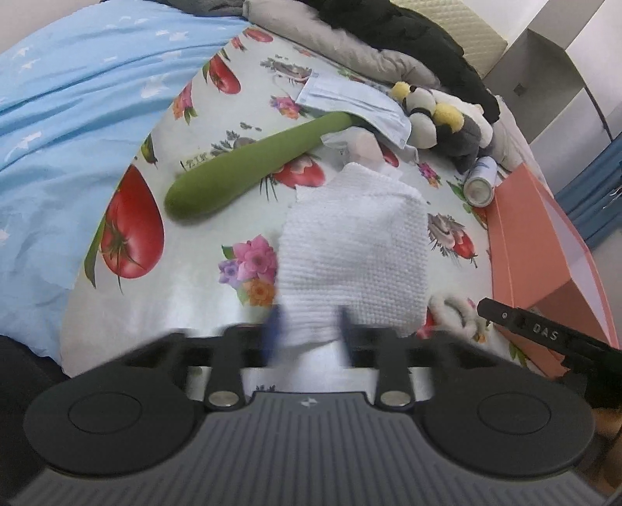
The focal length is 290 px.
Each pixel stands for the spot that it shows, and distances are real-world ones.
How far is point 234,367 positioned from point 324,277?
0.325ft

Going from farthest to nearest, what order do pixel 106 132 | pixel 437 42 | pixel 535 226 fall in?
pixel 437 42, pixel 535 226, pixel 106 132

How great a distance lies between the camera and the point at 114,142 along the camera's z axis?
201 mm

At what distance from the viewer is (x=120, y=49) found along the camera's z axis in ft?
0.918

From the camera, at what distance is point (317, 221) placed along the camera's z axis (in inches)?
6.75

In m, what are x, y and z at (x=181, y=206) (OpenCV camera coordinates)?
(-0.091, -0.027, 0.190)

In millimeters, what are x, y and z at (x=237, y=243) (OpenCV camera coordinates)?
(-55, -1, 215)

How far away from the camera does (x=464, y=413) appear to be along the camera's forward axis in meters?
0.048

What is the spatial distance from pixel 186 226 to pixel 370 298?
138mm

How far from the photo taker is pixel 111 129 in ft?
0.681

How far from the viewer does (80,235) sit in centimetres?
15.0

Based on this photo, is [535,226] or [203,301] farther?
[535,226]

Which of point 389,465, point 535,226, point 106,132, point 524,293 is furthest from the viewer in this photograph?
point 535,226

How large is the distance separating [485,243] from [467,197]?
0.102m

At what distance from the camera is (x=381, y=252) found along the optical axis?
17.7cm

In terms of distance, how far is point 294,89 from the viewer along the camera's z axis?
401 millimetres

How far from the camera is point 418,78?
593mm

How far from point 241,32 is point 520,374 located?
2.010 ft

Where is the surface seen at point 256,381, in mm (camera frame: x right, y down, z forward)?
(-34, 85, 166)

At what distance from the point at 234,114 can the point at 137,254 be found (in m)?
0.212

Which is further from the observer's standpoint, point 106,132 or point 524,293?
point 524,293

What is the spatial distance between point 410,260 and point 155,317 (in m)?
0.165

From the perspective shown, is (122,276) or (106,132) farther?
(106,132)
